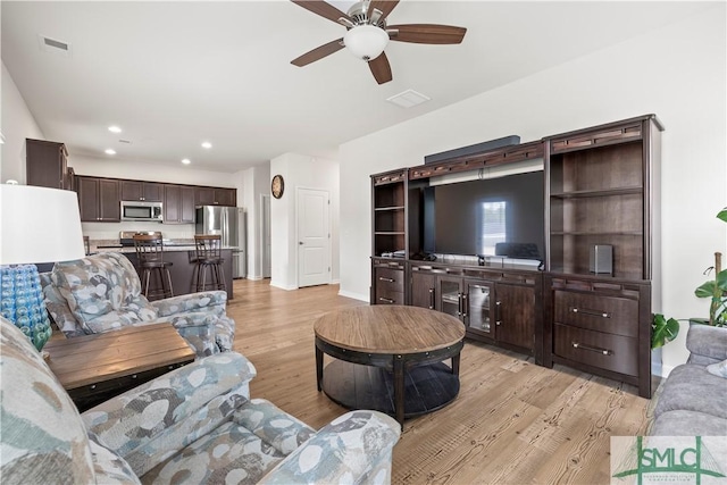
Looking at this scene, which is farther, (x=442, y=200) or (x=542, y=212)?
(x=442, y=200)

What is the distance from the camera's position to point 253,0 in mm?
2256

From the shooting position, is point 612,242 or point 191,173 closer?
point 612,242

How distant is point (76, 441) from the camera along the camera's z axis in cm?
50

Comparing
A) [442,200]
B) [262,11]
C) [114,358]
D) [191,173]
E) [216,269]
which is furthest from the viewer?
[191,173]

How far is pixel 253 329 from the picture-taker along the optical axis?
381 cm

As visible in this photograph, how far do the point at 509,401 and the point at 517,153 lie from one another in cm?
212

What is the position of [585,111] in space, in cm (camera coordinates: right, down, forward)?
(202, -119, 299)

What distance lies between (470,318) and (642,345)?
1330mm

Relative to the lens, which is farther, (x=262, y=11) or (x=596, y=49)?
(x=596, y=49)

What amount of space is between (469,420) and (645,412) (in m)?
1.11

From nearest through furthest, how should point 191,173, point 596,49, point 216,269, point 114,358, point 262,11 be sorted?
point 114,358
point 262,11
point 596,49
point 216,269
point 191,173

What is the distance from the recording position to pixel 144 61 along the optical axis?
3.01 metres

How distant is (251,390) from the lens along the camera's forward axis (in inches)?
93.0

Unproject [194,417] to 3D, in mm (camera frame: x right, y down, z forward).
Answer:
(-558, 579, 1088)

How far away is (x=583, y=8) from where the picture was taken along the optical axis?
235cm

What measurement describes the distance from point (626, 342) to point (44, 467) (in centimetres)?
300

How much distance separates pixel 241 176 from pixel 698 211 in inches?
324

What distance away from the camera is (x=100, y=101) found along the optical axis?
3.88 metres

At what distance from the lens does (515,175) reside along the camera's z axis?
3.18 metres

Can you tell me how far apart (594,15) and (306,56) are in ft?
7.02

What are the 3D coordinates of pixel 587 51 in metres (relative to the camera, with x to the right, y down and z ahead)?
(1.98, -1.68, 2.90)

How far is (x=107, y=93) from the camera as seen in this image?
12.0 feet
